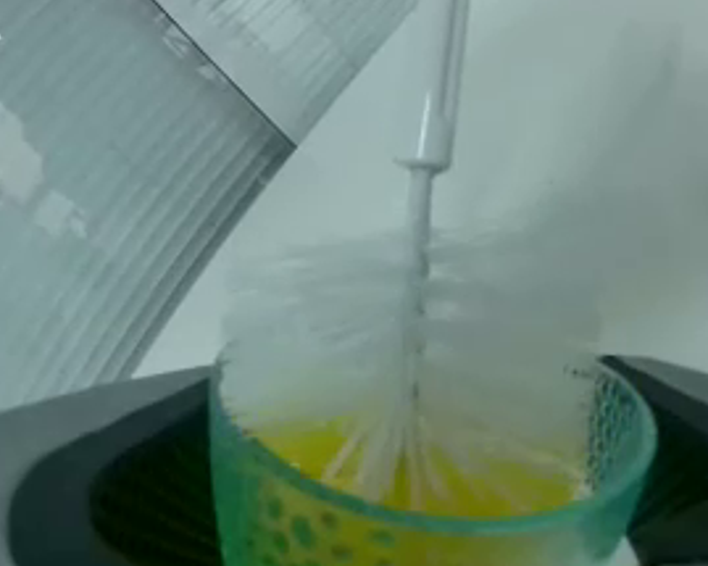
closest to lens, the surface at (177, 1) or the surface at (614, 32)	the surface at (614, 32)
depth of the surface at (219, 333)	40.2 centimetres
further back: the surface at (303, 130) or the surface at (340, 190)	the surface at (303, 130)
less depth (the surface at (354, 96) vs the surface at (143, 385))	the surface at (143, 385)
